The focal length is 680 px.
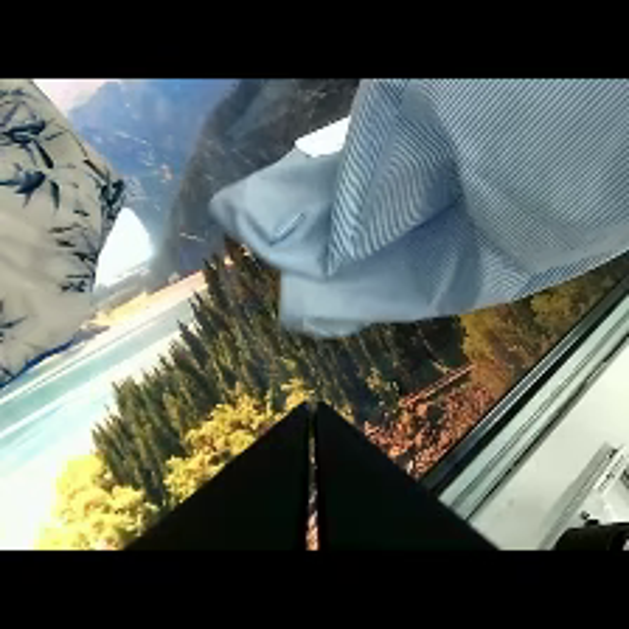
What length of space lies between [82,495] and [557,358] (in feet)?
2.110

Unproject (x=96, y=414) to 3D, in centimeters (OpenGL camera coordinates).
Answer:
(-17.8, -8.0, -61.1)

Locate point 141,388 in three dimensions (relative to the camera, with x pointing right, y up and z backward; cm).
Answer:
(-14.3, -6.0, -63.8)

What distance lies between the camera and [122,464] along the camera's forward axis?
1.992 feet

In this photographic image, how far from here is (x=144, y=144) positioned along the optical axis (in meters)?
0.723

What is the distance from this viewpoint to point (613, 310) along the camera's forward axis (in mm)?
1005

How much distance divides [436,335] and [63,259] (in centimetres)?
44.6

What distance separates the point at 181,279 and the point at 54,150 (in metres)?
0.175

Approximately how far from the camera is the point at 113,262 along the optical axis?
0.665m

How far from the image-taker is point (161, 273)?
685 mm

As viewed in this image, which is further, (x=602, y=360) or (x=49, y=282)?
(x=602, y=360)

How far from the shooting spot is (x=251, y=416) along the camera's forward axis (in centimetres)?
68.0

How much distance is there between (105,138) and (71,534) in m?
0.396

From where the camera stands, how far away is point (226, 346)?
0.693 metres

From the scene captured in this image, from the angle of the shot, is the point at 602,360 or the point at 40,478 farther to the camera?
the point at 602,360

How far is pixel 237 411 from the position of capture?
67.5 centimetres

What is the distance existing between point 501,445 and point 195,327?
0.401 m

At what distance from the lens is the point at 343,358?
756 mm

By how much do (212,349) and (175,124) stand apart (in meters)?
0.261

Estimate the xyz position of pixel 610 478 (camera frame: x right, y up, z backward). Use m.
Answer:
(0.385, -0.186, -0.817)
